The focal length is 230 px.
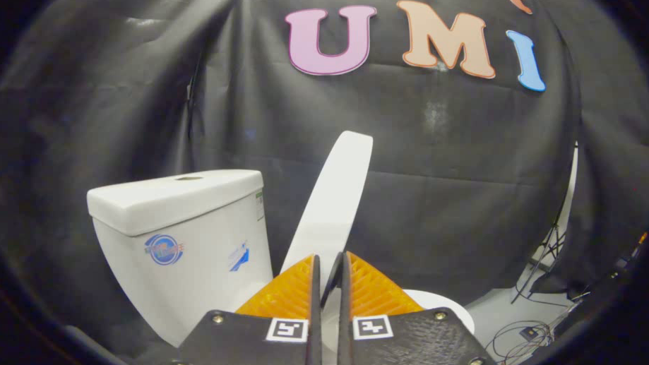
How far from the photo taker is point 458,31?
0.561m

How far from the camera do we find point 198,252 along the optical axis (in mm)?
275

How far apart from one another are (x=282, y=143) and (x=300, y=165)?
0.111m

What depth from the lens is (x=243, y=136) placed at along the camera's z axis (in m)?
0.800

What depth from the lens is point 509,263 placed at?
685 millimetres

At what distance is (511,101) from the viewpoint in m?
0.591

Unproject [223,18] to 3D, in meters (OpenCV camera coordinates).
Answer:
(-0.405, -0.723, 0.614)

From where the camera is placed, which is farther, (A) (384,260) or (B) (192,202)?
(A) (384,260)

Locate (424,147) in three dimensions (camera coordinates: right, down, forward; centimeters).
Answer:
(32.9, -13.0, 70.7)

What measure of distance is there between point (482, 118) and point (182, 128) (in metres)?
1.002

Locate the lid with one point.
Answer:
[331, 202]

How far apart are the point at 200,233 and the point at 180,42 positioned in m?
0.656

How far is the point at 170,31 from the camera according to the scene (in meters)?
0.418

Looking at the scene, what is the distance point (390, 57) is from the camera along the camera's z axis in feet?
2.177

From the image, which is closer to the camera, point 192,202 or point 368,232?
point 192,202

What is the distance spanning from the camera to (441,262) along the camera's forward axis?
2.419ft

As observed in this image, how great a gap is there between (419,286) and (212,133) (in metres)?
0.994

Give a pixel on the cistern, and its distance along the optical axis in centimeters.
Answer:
(182, 238), 24.3 centimeters
